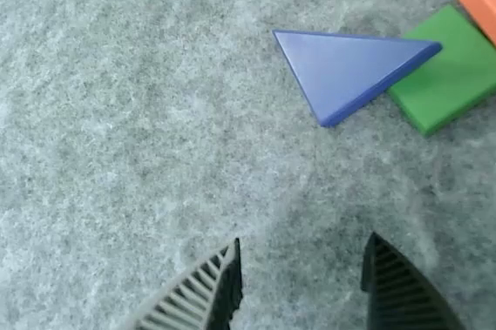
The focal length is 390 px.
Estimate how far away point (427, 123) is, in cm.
13.7
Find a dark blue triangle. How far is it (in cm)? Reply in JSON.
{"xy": [342, 71], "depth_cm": 14.4}
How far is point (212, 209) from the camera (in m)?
0.163
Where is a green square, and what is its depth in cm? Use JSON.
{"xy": [469, 70], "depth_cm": 13.7}
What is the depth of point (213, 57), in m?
0.178
